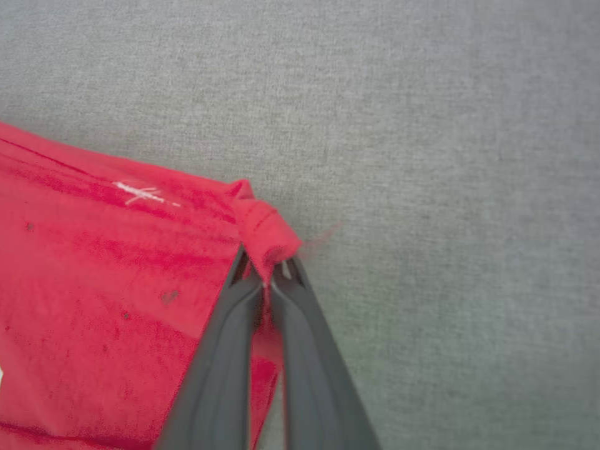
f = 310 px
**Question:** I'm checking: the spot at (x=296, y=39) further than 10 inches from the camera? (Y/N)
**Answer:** N

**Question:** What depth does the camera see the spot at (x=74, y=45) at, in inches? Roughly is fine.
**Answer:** 7

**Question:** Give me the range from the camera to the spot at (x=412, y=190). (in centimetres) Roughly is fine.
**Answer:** 14

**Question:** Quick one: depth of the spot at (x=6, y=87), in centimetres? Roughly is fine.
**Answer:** 18

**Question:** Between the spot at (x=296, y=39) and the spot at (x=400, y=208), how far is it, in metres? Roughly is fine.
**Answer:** 0.11

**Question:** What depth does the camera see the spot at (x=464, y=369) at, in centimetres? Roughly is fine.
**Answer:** 13

